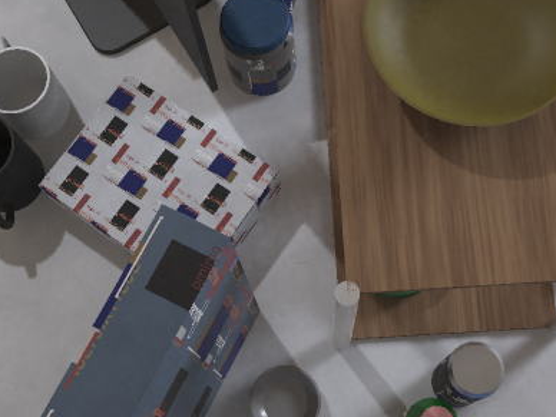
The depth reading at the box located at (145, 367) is 0.625 m.
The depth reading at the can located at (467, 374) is 0.795 m.
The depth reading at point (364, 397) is 0.925 m.
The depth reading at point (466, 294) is 0.944 m.
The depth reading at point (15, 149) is 0.921 m.
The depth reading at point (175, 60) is 1.052 m.
